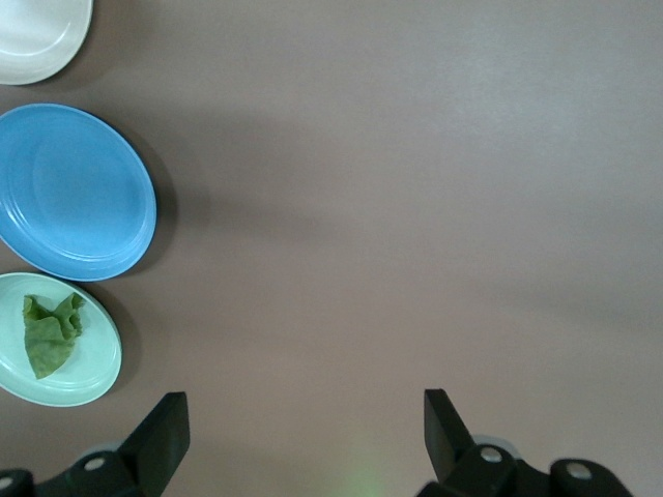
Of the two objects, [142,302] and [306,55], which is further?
[142,302]

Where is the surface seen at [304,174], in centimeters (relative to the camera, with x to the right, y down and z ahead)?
(-3.3, -8.4, 44.4)

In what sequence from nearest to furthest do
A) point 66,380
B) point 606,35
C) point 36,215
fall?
point 606,35 → point 36,215 → point 66,380

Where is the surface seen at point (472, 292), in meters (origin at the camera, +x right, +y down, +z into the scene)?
(0.168, 0.051, 0.484)

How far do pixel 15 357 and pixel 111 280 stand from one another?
185mm

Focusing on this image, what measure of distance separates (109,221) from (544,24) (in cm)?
50.7

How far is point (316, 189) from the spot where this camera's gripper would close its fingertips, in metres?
0.313

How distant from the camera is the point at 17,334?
1.710ft

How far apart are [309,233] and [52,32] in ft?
1.086

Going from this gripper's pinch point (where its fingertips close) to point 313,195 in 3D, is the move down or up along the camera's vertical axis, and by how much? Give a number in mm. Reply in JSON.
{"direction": "up", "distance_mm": 122}

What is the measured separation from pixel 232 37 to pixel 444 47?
21.2 cm

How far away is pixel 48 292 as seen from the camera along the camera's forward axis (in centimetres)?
49.7

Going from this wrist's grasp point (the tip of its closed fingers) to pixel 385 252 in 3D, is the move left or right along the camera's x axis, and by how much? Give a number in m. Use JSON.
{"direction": "right", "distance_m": 0.072}

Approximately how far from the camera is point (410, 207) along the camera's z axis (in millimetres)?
452

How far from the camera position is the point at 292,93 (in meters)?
0.415

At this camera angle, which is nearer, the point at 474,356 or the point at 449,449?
the point at 449,449

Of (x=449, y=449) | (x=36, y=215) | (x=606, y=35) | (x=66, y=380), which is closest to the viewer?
(x=449, y=449)

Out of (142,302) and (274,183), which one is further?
(142,302)

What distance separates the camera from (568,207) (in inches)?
17.49

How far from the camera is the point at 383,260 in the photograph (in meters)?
0.474

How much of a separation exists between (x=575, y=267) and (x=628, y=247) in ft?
0.199

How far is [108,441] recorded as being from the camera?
59.3 centimetres

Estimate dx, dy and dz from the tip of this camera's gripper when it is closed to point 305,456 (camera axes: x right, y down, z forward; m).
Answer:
(-0.032, 0.243, 0.422)

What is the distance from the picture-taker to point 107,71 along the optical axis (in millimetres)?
415

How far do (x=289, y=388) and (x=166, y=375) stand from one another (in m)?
0.170

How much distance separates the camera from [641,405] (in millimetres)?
531

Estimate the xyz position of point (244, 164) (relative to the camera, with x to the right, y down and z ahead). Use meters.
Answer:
(-0.098, -0.095, 0.442)
